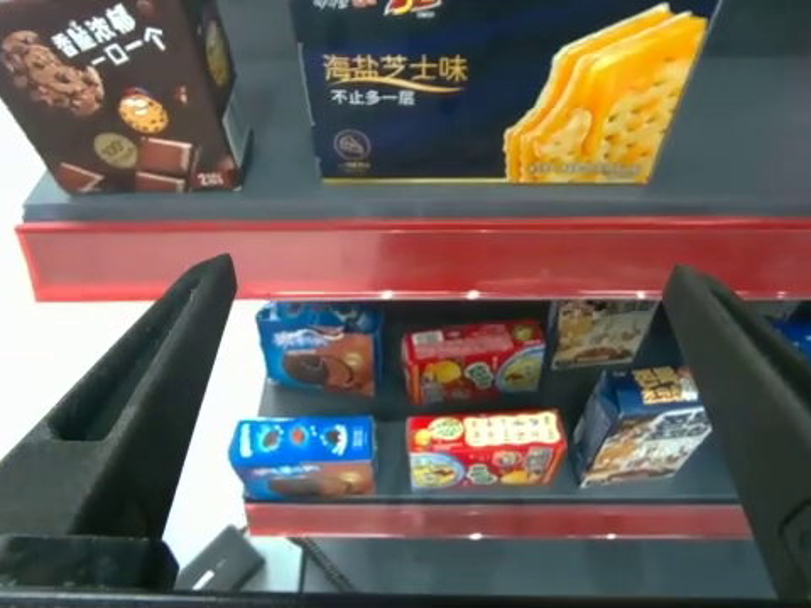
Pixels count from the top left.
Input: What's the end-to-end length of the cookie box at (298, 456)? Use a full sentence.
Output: The overall length of the cookie box at (298, 456) works out to 130 mm.
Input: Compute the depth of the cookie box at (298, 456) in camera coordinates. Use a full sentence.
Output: The z-distance from the camera to the cookie box at (298, 456) is 494 mm.
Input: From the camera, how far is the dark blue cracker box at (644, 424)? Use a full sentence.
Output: The depth at the dark blue cracker box at (644, 424) is 461 mm.
